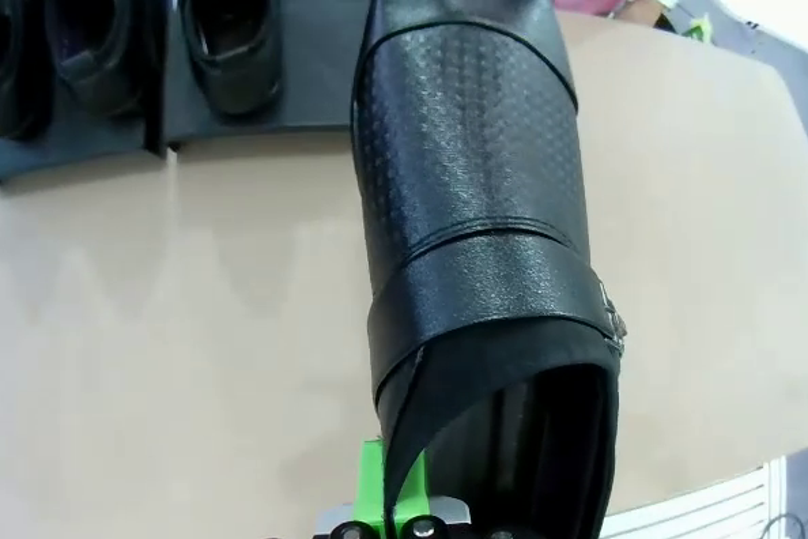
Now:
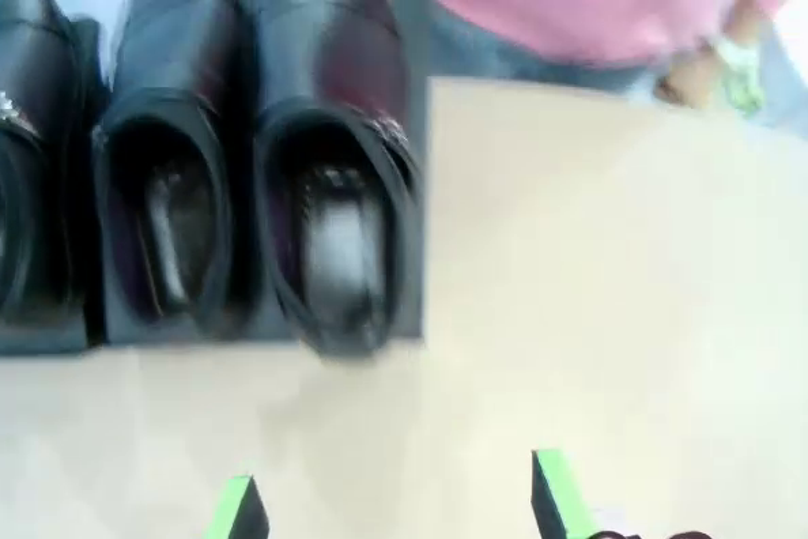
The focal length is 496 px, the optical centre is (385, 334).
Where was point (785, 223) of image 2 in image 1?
[717, 106]
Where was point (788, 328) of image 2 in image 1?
[732, 185]
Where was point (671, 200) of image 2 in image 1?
[606, 77]
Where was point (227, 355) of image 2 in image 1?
[251, 169]
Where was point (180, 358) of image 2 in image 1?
[212, 174]
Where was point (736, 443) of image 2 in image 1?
[698, 270]
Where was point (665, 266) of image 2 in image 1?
[606, 120]
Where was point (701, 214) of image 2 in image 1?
[634, 89]
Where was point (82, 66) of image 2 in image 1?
out of view
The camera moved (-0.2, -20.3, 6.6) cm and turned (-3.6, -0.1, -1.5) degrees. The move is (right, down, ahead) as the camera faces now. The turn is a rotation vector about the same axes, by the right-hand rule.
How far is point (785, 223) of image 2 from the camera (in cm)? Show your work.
Match in image 1: (717, 106)
Lens distortion: too large to triangulate
Depth by eye ≈ 43.0 cm
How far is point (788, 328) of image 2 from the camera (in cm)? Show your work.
Match in image 1: (732, 185)
Lens distortion: too large to triangulate
Depth by eye ≈ 42.2 cm
